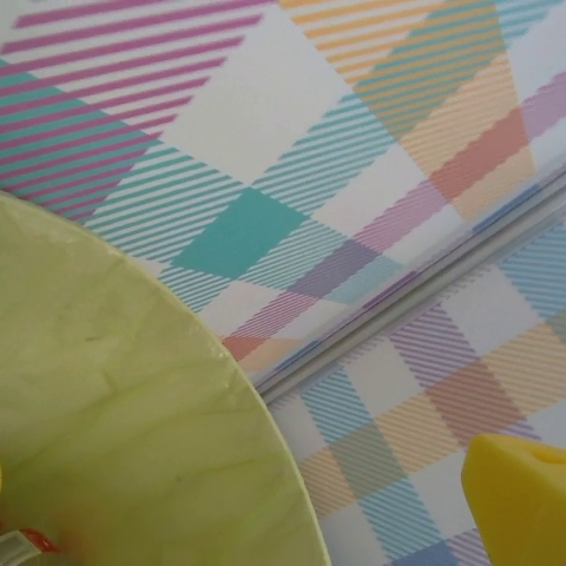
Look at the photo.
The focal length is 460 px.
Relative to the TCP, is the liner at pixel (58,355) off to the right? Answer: no
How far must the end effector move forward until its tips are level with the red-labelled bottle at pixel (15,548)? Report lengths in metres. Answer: 0.105 meters
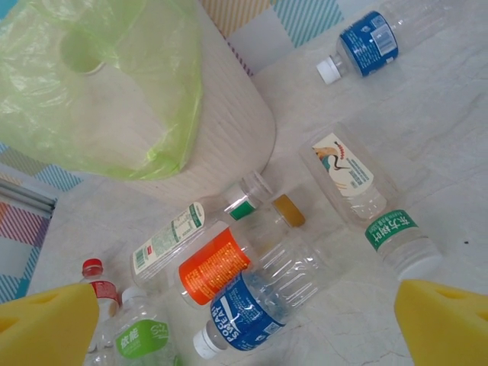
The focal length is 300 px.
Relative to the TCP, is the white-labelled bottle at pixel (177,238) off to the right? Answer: no
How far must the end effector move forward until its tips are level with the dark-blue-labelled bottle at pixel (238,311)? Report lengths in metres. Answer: 0.127 meters
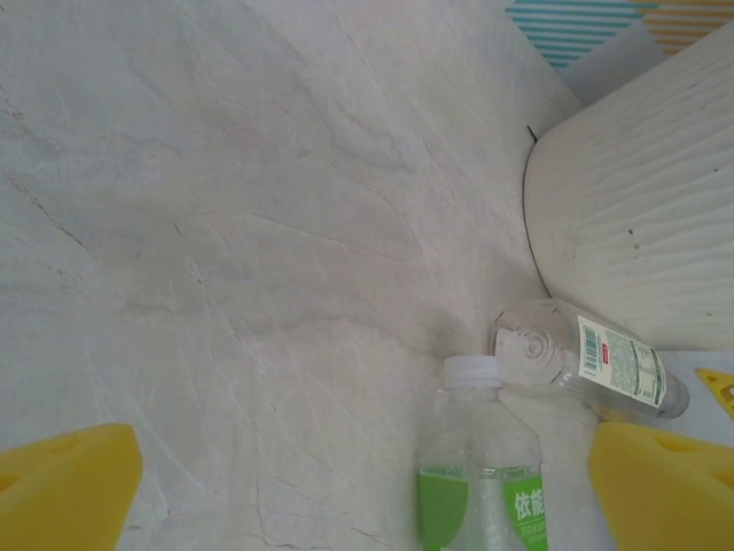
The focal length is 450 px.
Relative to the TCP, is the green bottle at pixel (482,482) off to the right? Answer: yes
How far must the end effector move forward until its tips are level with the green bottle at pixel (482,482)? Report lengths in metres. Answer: 0.087 meters
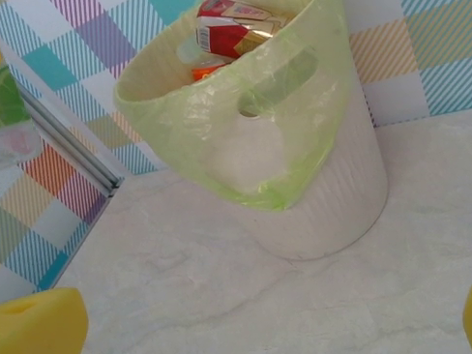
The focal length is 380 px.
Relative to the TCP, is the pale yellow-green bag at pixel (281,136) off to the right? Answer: yes
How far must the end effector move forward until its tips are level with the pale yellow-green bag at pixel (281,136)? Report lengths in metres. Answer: 0.257 meters
